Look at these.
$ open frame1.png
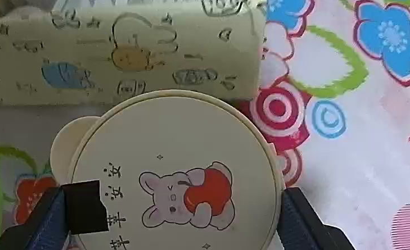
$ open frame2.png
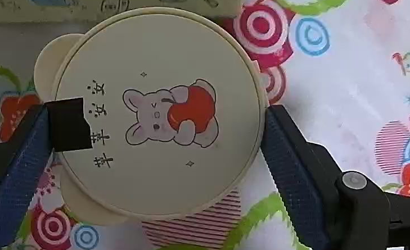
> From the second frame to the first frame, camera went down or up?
up
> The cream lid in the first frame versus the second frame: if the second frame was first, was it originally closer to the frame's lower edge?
no
